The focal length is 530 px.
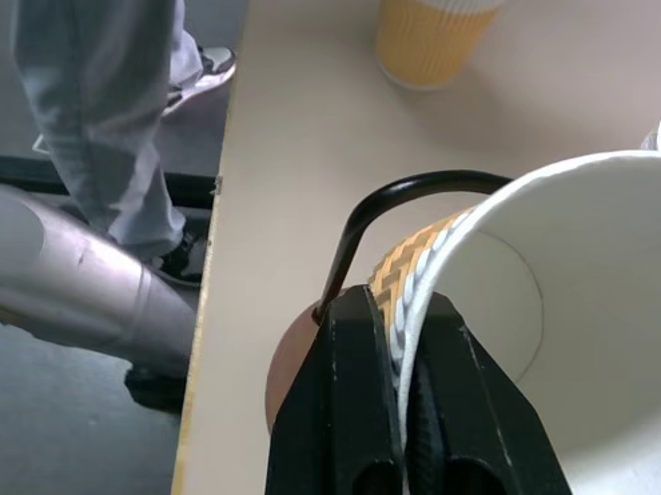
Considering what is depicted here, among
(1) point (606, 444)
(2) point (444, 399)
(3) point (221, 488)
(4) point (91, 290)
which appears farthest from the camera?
(4) point (91, 290)

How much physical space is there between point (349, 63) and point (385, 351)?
0.943 feet

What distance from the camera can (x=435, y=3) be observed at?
0.852 ft

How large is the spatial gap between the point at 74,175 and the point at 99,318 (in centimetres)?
38.7

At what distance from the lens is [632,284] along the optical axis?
11.5 centimetres

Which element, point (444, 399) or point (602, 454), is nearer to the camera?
point (444, 399)

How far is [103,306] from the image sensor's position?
15.86 inches

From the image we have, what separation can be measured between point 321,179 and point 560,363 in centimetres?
18.0

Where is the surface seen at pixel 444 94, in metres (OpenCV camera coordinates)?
(0.071, -0.096, 0.329)

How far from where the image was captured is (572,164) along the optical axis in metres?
0.070

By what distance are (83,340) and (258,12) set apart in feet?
0.941

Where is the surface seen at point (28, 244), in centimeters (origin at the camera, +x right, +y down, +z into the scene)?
(-19.8, -0.2, 34.1)

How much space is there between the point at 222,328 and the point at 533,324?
0.152 metres

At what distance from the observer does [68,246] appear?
1.207ft

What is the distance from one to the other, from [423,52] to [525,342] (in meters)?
0.197

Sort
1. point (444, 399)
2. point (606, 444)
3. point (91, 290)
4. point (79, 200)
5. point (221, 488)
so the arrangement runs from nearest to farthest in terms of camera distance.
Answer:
point (444, 399), point (606, 444), point (221, 488), point (91, 290), point (79, 200)

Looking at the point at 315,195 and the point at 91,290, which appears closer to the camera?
the point at 315,195

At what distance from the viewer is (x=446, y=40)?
28.3 cm

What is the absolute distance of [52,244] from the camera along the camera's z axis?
14.01 inches

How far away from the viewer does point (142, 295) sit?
0.438 meters

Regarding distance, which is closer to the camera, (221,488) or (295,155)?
(221,488)

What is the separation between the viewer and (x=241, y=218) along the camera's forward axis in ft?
0.906

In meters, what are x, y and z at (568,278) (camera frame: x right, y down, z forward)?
(0.059, 0.008, 0.130)
